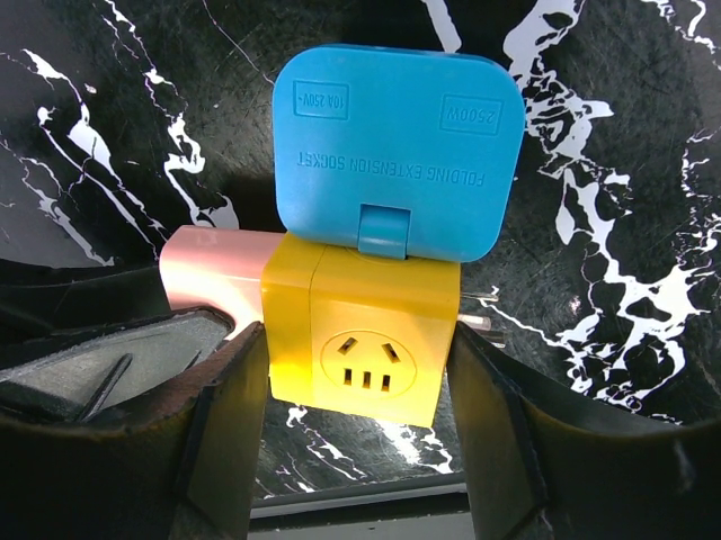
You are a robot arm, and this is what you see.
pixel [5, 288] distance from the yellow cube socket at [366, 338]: 6.0 inches
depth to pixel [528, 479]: 3.0 inches
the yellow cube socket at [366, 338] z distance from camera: 5.2 inches
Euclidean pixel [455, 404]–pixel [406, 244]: 2.1 inches
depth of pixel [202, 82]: 6.2 inches
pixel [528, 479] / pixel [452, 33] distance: 4.9 inches
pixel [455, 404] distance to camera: 5.4 inches
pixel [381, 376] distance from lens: 5.5 inches
